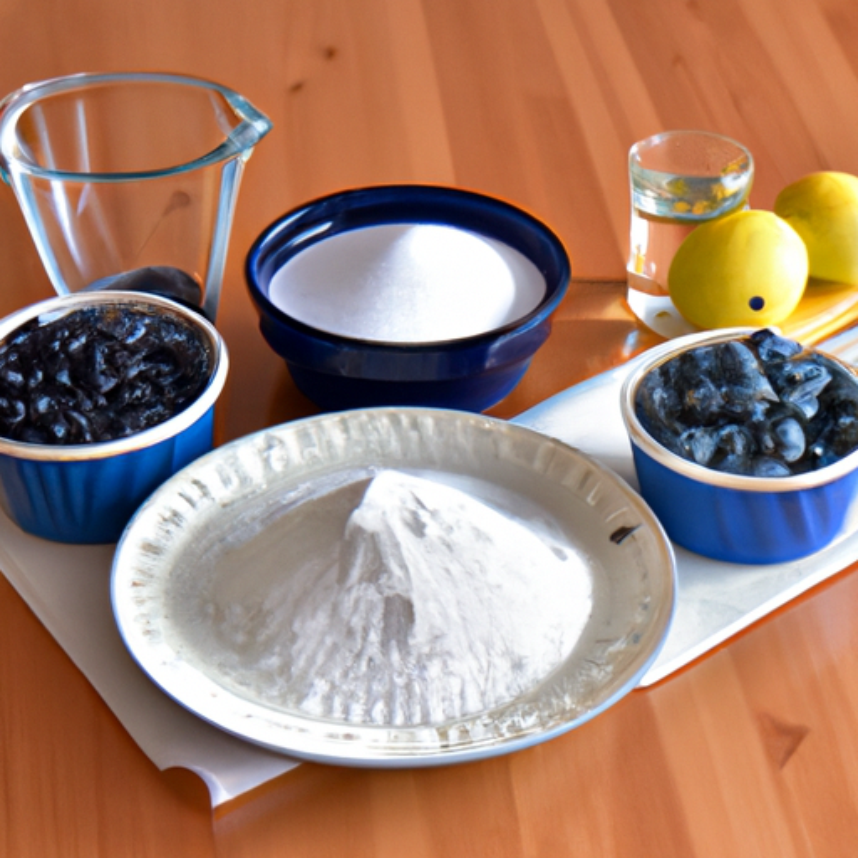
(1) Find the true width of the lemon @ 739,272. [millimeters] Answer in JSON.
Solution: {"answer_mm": 72}
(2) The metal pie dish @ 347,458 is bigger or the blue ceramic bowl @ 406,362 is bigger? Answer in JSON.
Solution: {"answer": "metal pie dish"}
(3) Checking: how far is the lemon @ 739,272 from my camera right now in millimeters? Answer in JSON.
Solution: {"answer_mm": 858}
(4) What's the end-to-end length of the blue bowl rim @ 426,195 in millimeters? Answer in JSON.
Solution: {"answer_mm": 159}
